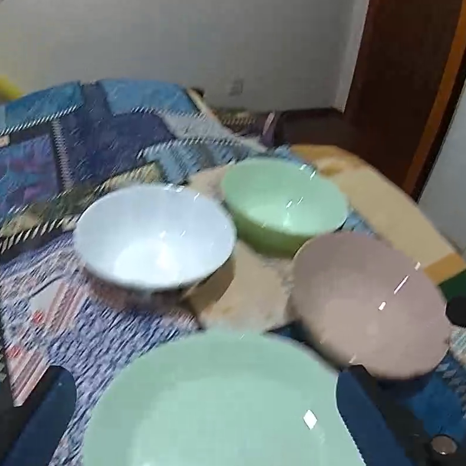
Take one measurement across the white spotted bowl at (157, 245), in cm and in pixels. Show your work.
Physical size: about 14.7 cm
Edges: (73, 246), (235, 228)
Size in the image = sqrt((235 - 73)^2 + (246 - 228)^2) = 163 px
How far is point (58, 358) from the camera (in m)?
0.276
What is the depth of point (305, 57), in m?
1.824
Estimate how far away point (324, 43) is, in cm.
180.2
